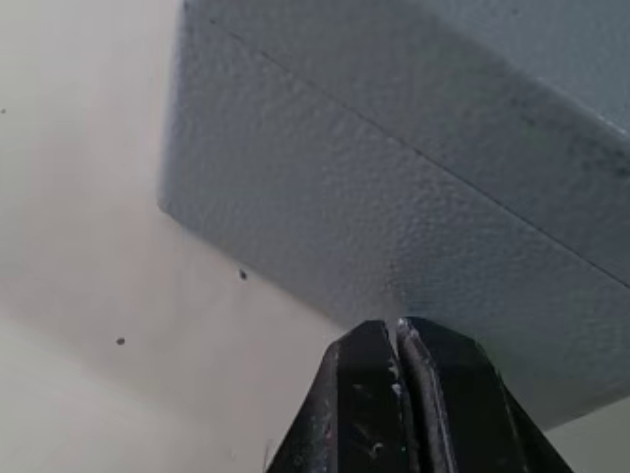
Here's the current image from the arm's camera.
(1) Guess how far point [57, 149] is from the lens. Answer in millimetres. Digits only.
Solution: 115
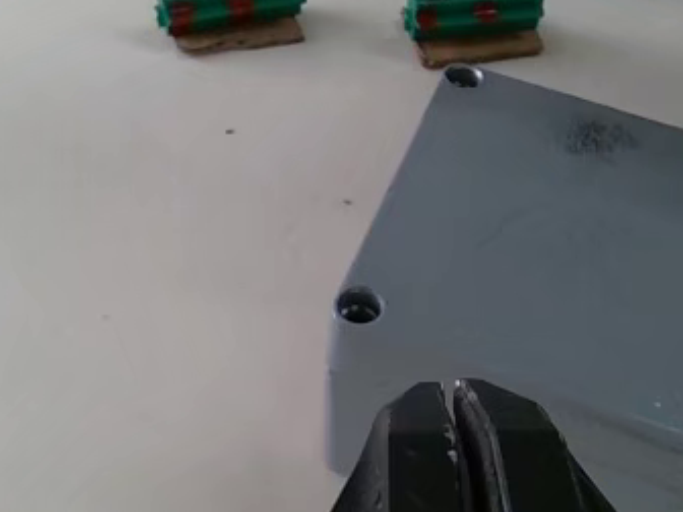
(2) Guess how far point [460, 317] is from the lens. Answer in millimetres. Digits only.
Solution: 136
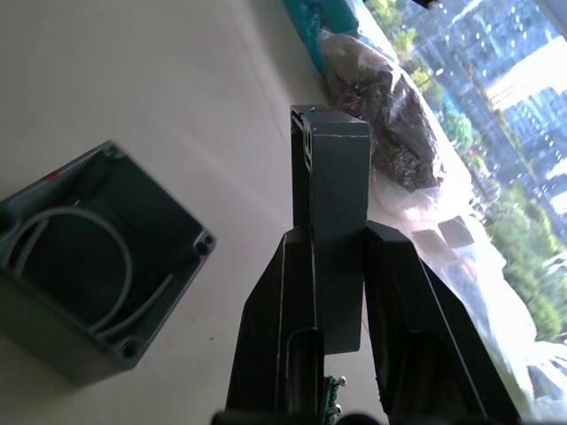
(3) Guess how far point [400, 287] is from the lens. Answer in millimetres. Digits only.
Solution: 67
